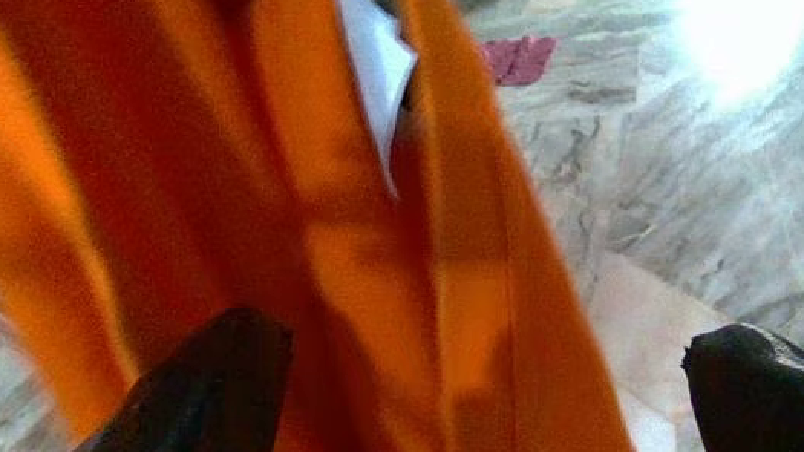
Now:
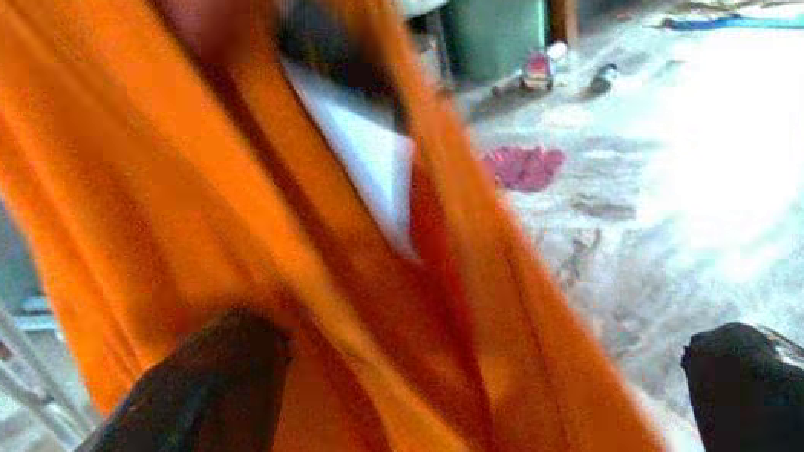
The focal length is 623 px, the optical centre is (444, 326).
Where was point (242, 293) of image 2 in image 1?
moved
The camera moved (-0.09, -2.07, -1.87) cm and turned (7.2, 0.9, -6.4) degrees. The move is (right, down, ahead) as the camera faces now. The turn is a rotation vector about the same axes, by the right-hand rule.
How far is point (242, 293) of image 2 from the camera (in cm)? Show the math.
Match in image 1: it moved, so can't triangulate
Depth by eye ≈ 9.6 cm
